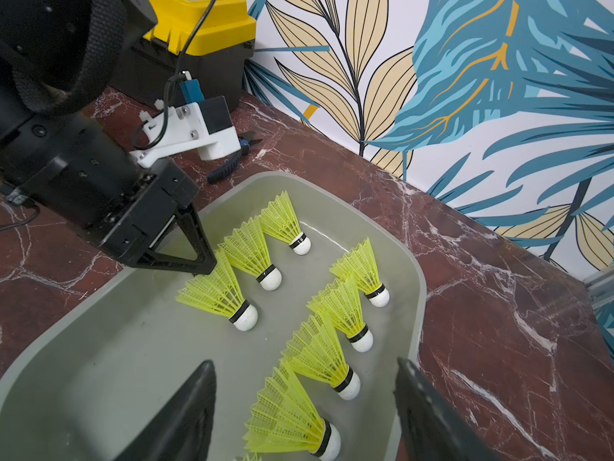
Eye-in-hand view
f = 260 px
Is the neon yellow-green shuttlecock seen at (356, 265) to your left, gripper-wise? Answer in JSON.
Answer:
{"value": false}
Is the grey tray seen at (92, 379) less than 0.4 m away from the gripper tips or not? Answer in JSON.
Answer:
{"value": true}
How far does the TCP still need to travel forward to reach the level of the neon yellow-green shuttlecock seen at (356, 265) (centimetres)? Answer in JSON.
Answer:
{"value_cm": 20.7}
